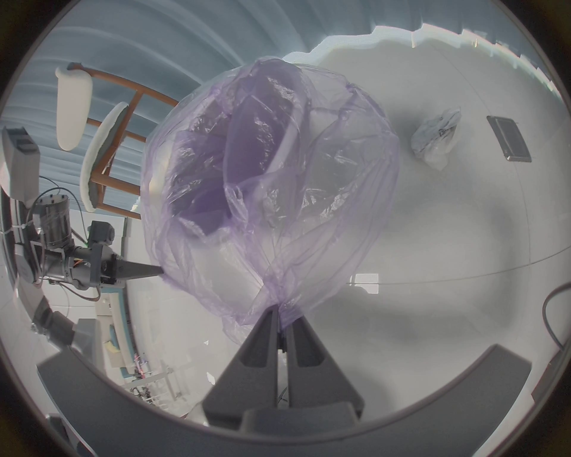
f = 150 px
Question: does the spot at (337, 303) exceed 0.46 metres in distance from the camera
Reply YES or NO.
Answer: NO.

Question: Tell me the distance from the camera to the spot at (412, 247).
Answer: 0.23 metres.

Question: Determine the distance from the spot at (412, 247) to the spot at (324, 322).
Answer: 0.23 metres.

Question: Looking at this photo, what's the depth of the spot at (167, 297)?
Answer: 0.71 metres.

